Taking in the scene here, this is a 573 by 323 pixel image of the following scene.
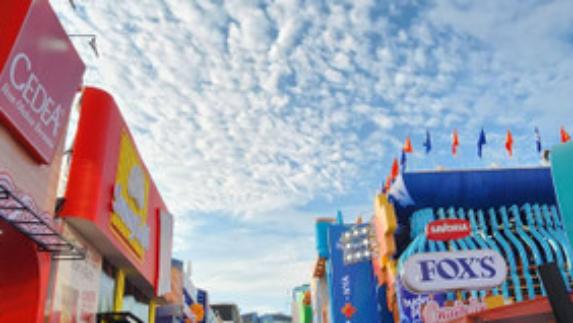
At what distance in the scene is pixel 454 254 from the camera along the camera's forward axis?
1088 centimetres

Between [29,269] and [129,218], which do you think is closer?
[29,269]

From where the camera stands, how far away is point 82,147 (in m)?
10.9

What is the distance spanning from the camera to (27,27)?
337 inches

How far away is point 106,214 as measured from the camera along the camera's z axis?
1125cm

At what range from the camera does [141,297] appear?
17.2m

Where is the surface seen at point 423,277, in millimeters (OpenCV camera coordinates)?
(2781, 2314, 10499)

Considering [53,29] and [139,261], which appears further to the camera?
[139,261]

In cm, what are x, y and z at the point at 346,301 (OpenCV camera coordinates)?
(310, 698, 2652)

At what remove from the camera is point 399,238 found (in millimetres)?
24392

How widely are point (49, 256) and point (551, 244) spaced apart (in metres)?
19.4

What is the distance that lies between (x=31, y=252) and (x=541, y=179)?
67.5 ft

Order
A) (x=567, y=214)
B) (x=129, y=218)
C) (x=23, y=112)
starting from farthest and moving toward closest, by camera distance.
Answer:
(x=129, y=218)
(x=23, y=112)
(x=567, y=214)

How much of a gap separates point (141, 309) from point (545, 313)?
12.7 m

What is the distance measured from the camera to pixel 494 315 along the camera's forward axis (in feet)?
25.4

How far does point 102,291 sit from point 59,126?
470 centimetres

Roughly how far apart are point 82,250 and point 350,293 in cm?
1834

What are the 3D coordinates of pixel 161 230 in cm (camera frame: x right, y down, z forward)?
(-376, 213, 1686)

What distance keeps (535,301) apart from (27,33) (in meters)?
8.69

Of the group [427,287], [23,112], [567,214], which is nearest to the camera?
[567,214]

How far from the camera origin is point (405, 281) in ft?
34.9

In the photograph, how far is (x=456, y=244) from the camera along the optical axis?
921 inches
